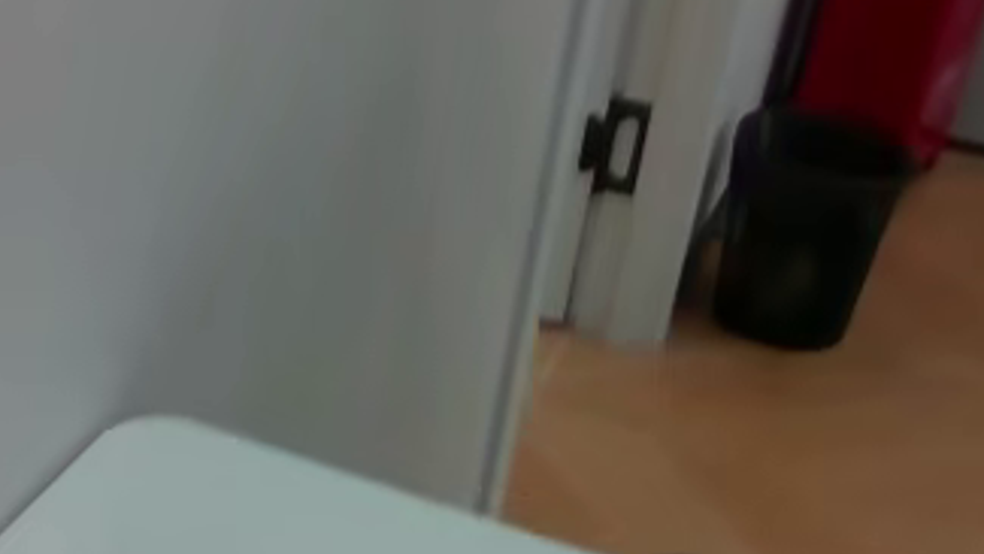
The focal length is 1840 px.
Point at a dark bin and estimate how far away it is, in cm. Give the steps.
Pixel: (818, 183)
Edge pixels: (789, 345), (830, 118)
Apparent size = √((830 - 789)² + (345 - 118)²) = 231 px
Real size ≈ 29.4 cm
Distance = focal length × real size / apparent size = 1840 × 29.4 / 231 = 234.2 cm
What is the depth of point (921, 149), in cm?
261.8
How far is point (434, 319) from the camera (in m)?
1.173
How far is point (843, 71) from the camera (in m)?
2.492
